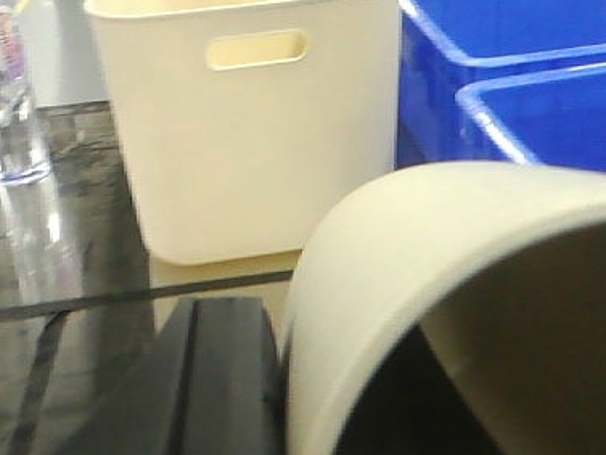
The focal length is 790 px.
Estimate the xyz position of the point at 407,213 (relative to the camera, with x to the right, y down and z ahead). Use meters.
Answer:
(0.016, -0.002, 0.119)

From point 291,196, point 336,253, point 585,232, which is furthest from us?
point 291,196

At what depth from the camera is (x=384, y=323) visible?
0.286ft

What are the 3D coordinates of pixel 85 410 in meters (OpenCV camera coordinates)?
(-0.149, 0.126, 0.561)

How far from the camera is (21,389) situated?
0.58m

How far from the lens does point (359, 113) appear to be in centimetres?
63.2

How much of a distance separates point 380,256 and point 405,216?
1.2 cm

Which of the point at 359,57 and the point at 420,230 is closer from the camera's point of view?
the point at 420,230

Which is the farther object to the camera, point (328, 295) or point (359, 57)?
point (359, 57)

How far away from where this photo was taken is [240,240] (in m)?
0.69

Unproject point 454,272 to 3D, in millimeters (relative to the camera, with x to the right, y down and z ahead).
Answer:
(17, 5, 88)

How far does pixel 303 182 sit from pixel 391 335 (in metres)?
0.58

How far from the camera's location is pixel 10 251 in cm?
73.8

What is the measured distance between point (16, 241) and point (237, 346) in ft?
2.29

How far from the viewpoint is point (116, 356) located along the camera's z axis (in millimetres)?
605

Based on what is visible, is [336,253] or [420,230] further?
[336,253]

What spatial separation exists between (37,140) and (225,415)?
814mm

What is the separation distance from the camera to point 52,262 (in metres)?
0.72

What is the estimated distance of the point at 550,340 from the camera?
170 millimetres

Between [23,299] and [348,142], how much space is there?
0.30 metres

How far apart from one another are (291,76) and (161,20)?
0.356 feet

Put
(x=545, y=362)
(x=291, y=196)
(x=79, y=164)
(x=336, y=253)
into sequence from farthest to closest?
(x=79, y=164), (x=291, y=196), (x=545, y=362), (x=336, y=253)

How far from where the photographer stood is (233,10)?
22.05 inches
